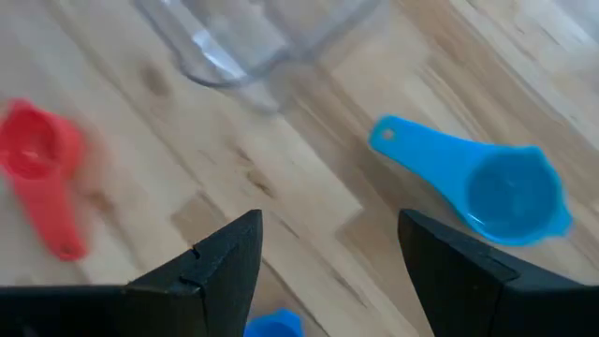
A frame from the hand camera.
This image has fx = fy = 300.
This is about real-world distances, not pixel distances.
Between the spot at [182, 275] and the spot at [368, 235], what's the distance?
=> 20.1 cm
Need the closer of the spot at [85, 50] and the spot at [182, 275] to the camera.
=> The spot at [182, 275]
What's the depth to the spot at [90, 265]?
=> 26.3 cm
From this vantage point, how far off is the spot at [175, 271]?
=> 6.2 cm
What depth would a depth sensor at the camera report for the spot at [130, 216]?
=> 26.3 cm
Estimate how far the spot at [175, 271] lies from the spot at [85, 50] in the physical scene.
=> 30.6 cm
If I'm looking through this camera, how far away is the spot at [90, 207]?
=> 26.6 cm
